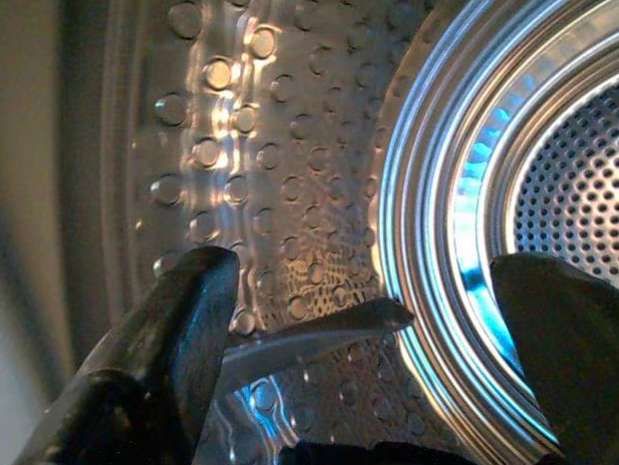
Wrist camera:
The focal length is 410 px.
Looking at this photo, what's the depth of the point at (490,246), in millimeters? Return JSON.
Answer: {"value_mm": 486}
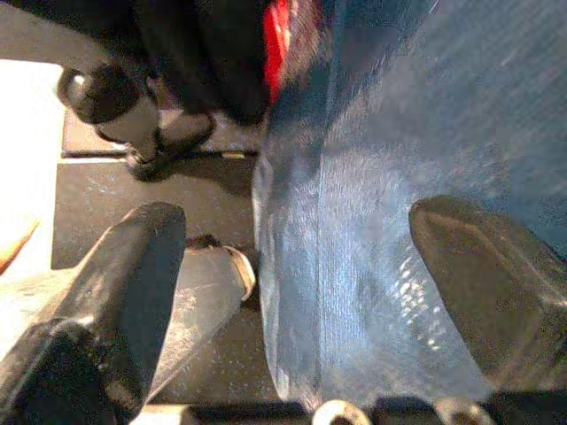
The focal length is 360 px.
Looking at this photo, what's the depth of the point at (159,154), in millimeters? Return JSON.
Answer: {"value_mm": 664}
